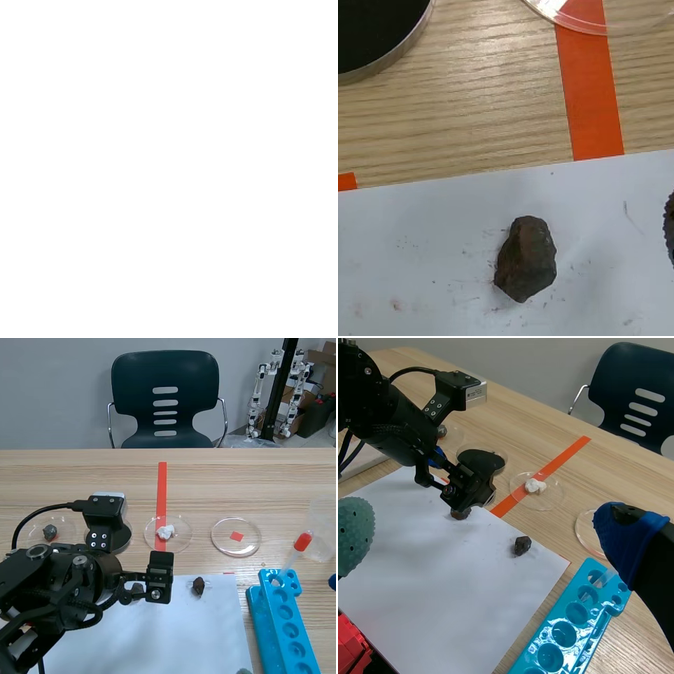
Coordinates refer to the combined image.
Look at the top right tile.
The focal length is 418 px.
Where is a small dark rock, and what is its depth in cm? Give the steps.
Pixel: (524, 259)
Opposite edges: (511, 297), (546, 223)
Size in the image = √((546 - 511)² + (297 - 223)²) = 82 px
Real size ≈ 2.9 cm
Distance = focal length · real size / size in the image = 418 · 2.9 / 82 = 14.8 cm
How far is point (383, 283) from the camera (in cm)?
15.3
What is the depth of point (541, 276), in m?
0.137
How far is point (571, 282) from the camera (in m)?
0.157
